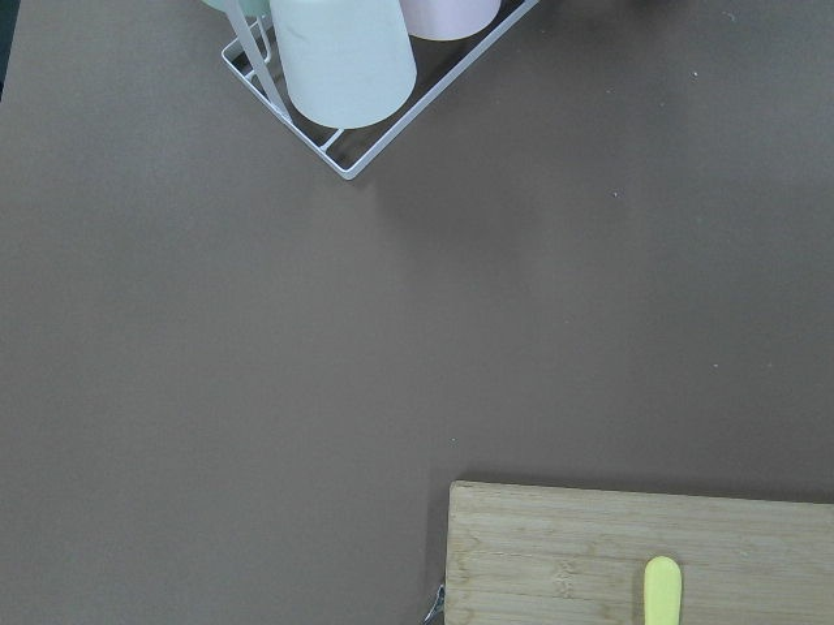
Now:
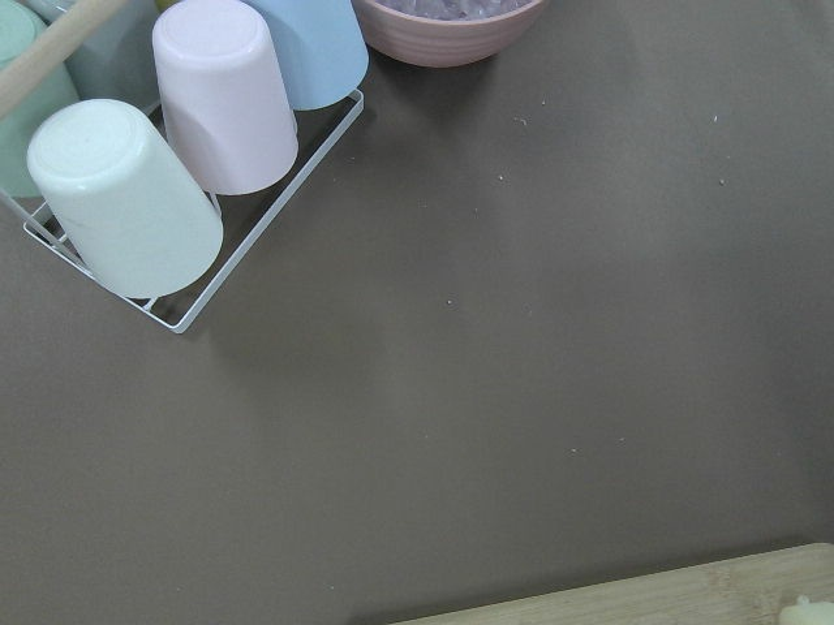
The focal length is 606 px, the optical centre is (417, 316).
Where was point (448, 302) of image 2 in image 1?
[614, 195]
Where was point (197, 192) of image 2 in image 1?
[403, 27]
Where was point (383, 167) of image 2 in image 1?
[572, 45]
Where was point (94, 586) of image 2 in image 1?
[245, 390]
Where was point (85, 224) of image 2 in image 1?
[305, 36]
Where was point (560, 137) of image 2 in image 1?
[771, 39]
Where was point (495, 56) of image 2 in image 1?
out of view
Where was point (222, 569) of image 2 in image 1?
[357, 401]
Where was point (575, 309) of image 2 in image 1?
[748, 224]
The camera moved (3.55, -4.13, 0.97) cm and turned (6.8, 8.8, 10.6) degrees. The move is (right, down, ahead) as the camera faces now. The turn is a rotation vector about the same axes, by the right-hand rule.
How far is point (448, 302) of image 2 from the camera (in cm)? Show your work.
Match in image 1: (614, 195)
Lens distortion: small
Corrected for the turn = (614, 195) rotated by (-6.8, -8.8, -10.6) degrees = (495, 247)
Parallax in y = 247 - 302 = -55 px
Pixels from centre = 247 - 316 = -69 px
Depth = (focal length × move down - pixels from centre × move ahead) / parallax = (606 × (-4.13) - (-69) × 0.97) / (-55) = (-2502.78 - (-66.93)) / (-55) = -2435.85 / (-55) = 44.3 cm
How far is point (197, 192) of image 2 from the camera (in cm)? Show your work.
Match in image 1: (403, 27)
Lens distortion: small
Corrected for the turn = (403, 27) rotated by (-6.8, -8.8, -10.6) degrees = (267, 121)
Parallax in y = 121 - 192 = -71 px
Pixels from centre = 121 - 316 = -195 px
Depth = (focal length × move down - pixels from centre × move ahead) / parallax = (606 × (-4.13) - (-195) × 0.97) / (-71) = (-2502.78 - (-189.15)) / (-71) = -2313.63 / (-71) = 32.6 cm
